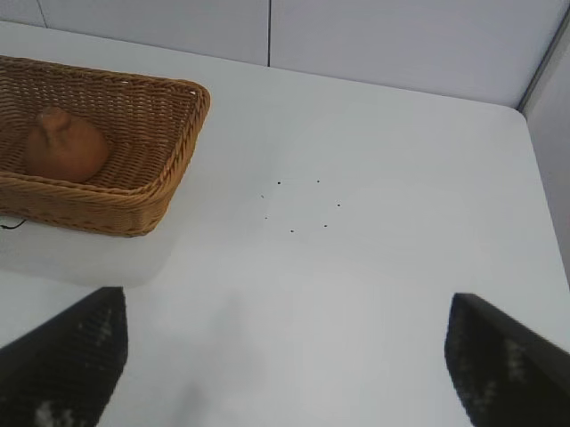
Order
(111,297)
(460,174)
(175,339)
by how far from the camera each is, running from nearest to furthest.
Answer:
1. (111,297)
2. (175,339)
3. (460,174)

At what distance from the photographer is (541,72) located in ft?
2.01

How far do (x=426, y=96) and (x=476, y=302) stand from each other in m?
0.59

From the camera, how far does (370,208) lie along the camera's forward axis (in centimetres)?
49.3

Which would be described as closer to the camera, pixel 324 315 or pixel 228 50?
pixel 324 315

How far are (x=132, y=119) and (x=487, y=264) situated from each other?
1.345 feet

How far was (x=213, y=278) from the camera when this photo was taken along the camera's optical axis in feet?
1.36

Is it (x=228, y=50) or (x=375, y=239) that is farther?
(x=228, y=50)

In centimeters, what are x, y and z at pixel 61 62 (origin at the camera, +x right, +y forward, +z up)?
(-31.9, 65.5, 20.5)

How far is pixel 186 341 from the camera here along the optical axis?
0.37 metres

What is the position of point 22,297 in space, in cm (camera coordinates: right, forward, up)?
(-22.5, 39.6, -7.6)

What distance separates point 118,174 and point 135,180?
0.069 feet

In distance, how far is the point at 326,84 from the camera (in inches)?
25.98

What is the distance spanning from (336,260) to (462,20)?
1.212 ft

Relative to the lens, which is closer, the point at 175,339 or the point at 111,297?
the point at 111,297

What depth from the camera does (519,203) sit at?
0.52 metres

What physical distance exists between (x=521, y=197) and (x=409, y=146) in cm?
13.9

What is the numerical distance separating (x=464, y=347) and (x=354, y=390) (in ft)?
0.87

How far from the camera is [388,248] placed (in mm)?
456

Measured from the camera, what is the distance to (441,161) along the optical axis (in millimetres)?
557

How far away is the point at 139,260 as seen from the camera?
1.393 ft

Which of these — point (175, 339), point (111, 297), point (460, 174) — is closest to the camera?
point (111, 297)

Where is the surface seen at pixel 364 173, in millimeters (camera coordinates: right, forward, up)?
(90, 532, 39)
